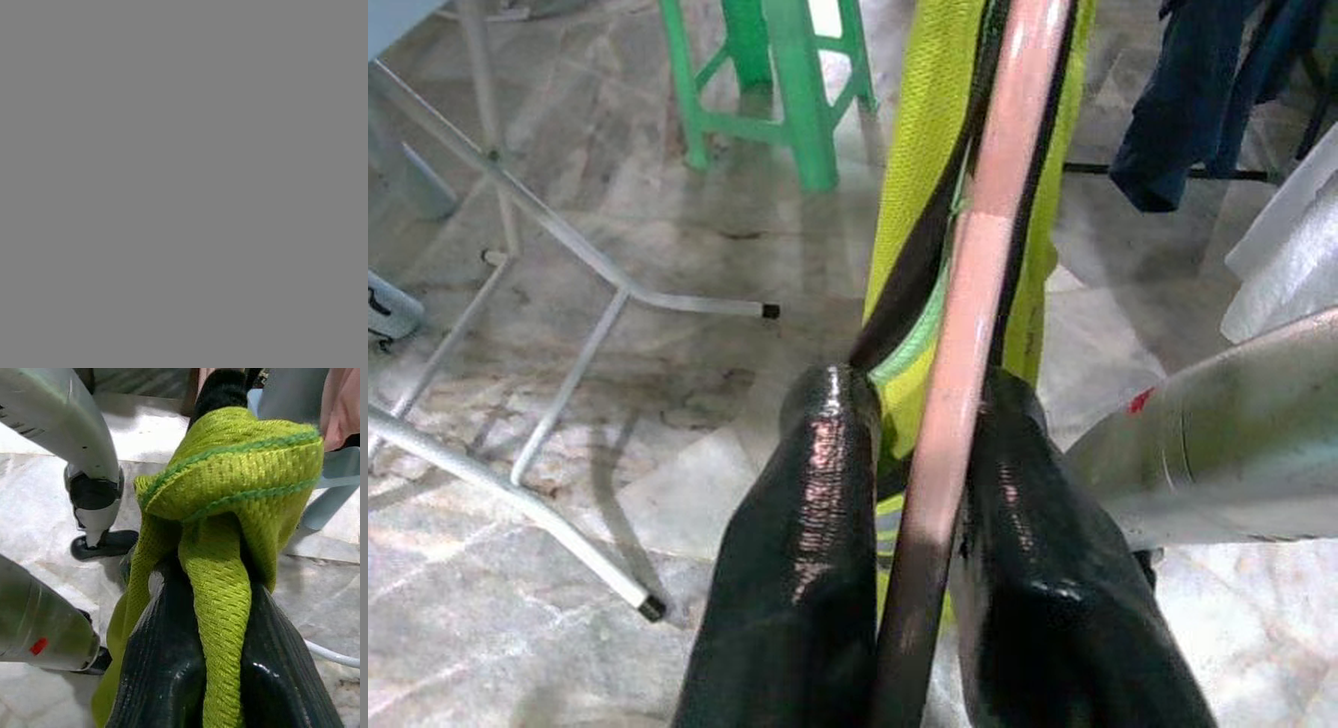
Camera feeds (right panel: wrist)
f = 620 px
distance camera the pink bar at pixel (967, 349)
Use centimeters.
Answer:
Looks like 7.1 cm.
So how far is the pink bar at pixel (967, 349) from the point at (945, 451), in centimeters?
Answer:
Looks like 1.2 cm.
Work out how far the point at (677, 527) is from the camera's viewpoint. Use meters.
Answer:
Roughly 0.889 m.
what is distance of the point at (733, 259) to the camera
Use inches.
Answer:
That's 45.8 in.
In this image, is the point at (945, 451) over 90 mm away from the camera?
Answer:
Nope.
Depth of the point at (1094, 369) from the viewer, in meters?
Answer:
Maybe 0.992 m.
